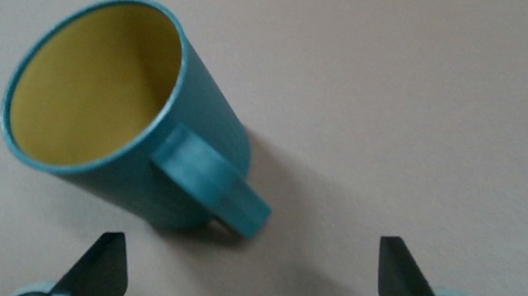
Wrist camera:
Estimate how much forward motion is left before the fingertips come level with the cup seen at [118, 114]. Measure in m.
roughly 0.068 meters
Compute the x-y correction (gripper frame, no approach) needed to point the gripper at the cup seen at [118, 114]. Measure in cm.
left 7.6 centimeters, then up 4.7 centimeters
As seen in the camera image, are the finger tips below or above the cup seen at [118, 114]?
below
